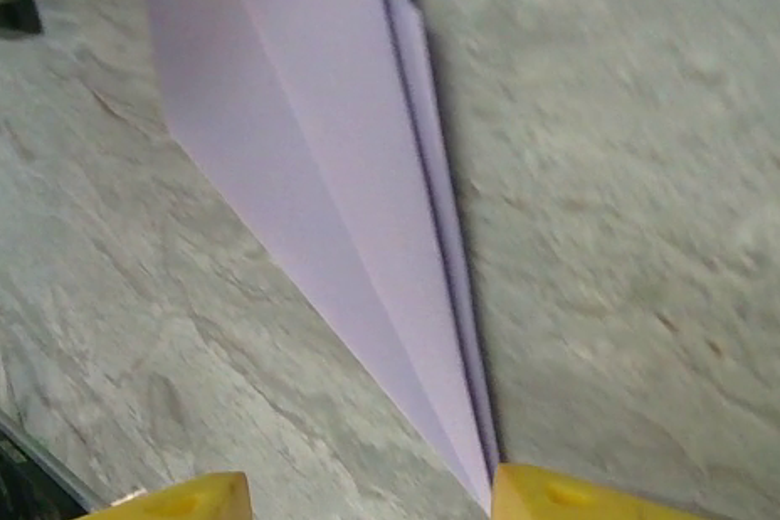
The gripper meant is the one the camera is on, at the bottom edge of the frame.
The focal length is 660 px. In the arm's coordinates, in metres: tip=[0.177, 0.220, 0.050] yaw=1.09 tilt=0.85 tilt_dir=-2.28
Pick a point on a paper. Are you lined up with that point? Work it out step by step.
Paper: at (289, 47)
Where the gripper would land, going straight down: (524, 410)
Error right in the image ≈ -0.059 m
Error up in the image ≈ 0.064 m
Image right, in the arm's axes = (cos(yaw), sin(yaw)) = (cos(1.09), sin(1.09)) = (0.462, 0.887)
Image up, in the arm's axes = (-sin(yaw), cos(yaw)) = (-0.887, 0.462)
Move = error right · image right + error up · image up = -0.059 · (0.462, 0.887) + 0.064 · (-0.887, 0.462) = (-0.084, -0.023) m
New position = tip + move = (0.177, 0.220) + (-0.084, -0.023) = (0.093, 0.197) m
Distance to move = √((-0.084)² + (-0.023)²) = 0.087 m
Lined up (within 0.02 m)? 0.087 ≥ 0.02, so no
